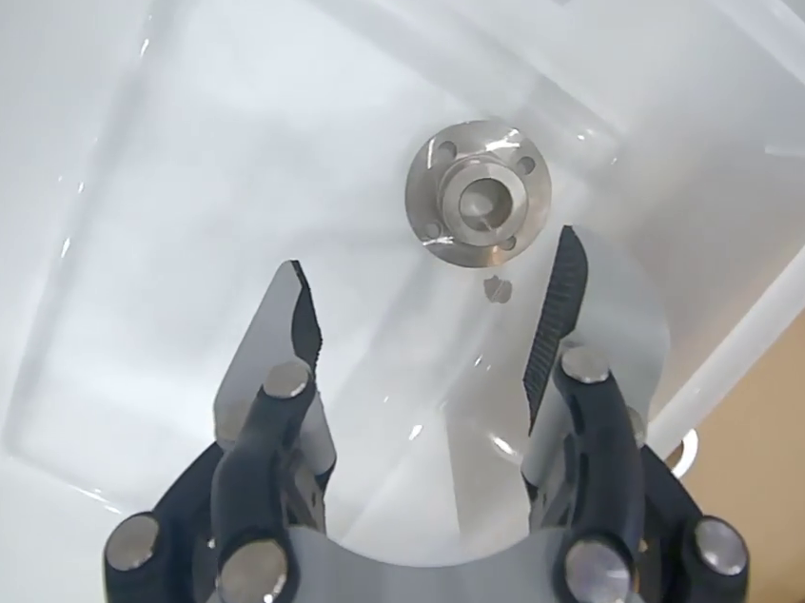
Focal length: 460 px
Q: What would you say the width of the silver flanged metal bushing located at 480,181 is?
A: 58mm
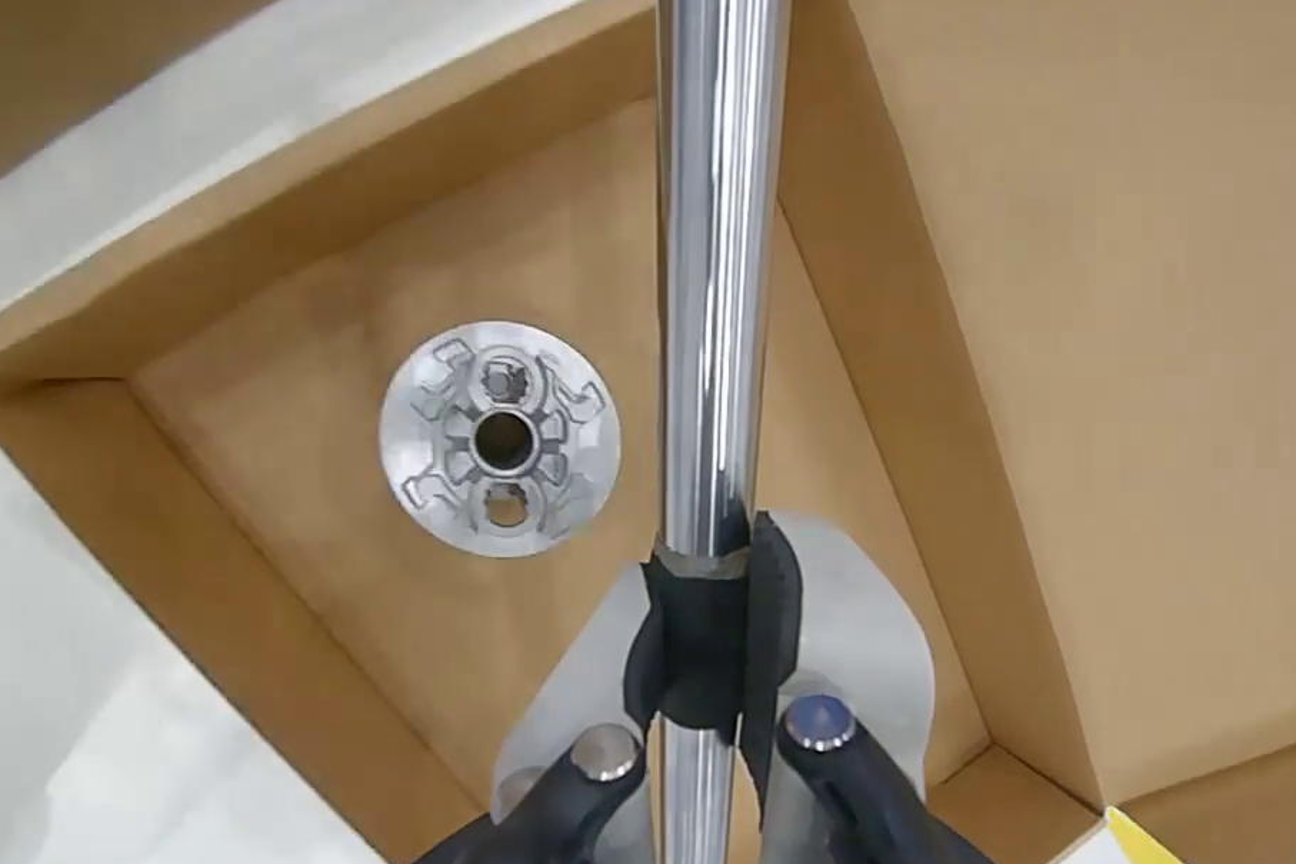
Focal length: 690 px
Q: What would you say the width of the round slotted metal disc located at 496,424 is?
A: 59mm
